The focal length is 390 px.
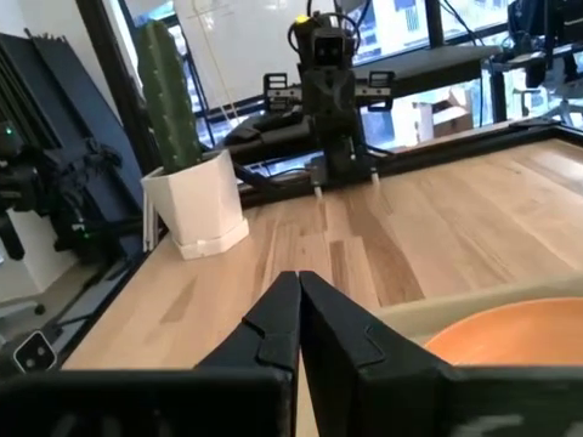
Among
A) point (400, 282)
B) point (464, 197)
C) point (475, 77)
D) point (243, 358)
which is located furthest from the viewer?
point (475, 77)

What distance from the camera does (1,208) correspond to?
670mm

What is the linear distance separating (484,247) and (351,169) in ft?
1.120

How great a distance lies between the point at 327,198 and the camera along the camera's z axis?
2.380ft

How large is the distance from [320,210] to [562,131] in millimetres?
437

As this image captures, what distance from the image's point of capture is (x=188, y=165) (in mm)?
602

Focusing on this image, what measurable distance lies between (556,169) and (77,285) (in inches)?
106.53

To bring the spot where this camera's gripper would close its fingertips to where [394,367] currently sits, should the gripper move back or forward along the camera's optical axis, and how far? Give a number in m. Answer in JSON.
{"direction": "back", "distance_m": 0.051}

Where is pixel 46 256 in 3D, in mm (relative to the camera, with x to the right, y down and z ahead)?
(-1736, 272, 2654)

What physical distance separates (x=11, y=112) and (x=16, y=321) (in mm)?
1345

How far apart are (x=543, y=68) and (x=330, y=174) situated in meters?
1.966

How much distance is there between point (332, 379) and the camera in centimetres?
7.1

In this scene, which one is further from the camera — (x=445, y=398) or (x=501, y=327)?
(x=501, y=327)

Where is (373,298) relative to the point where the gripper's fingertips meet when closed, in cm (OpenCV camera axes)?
(8.1, 6.4, 30.5)

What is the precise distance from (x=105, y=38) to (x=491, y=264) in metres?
0.705

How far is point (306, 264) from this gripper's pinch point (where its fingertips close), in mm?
409

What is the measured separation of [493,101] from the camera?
254.0cm

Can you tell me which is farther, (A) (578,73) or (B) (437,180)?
(A) (578,73)

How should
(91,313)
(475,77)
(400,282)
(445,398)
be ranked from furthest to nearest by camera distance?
(475,77) → (91,313) → (400,282) → (445,398)

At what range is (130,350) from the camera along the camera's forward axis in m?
0.426

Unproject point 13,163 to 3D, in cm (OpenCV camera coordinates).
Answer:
(-53.6, -10.7, 71.7)

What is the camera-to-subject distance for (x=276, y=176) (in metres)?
0.911

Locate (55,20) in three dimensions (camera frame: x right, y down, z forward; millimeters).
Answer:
(-1827, -1537, 2889)

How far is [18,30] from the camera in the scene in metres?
2.725

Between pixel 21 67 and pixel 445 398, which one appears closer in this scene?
pixel 445 398

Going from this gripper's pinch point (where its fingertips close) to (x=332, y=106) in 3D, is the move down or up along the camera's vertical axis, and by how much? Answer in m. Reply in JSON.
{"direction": "up", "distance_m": 0.172}

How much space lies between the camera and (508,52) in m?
2.359
